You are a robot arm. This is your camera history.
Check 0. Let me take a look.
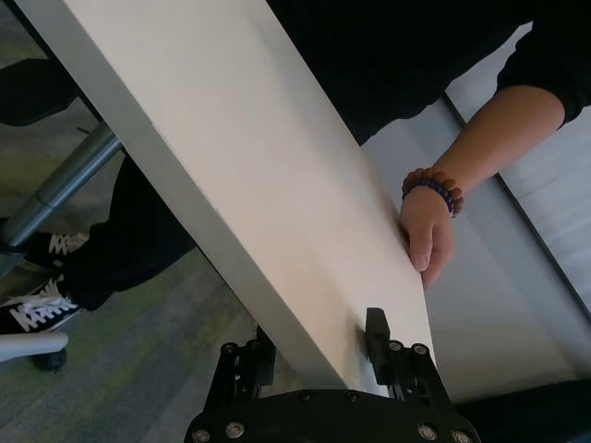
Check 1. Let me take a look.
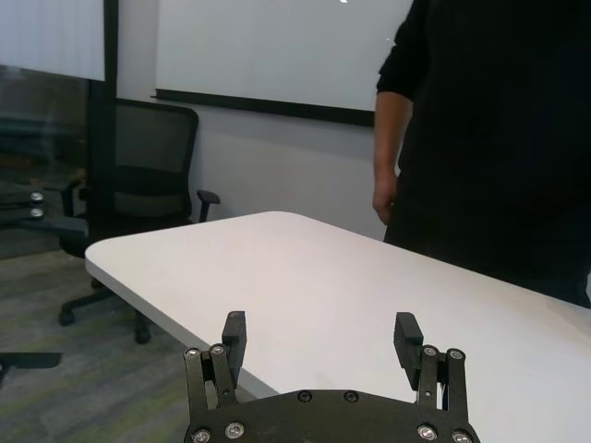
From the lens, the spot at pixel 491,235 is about 23 inches away.
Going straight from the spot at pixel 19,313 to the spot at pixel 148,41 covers 53 inches.
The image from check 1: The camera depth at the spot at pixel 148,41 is 70 inches.
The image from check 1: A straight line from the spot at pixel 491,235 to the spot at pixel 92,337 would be 52 inches long.
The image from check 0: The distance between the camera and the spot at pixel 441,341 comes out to 52 inches.
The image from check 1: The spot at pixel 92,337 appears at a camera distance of 51 inches.
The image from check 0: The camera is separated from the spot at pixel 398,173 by 44 inches.
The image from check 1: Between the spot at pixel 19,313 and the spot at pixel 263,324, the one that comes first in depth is the spot at pixel 263,324.
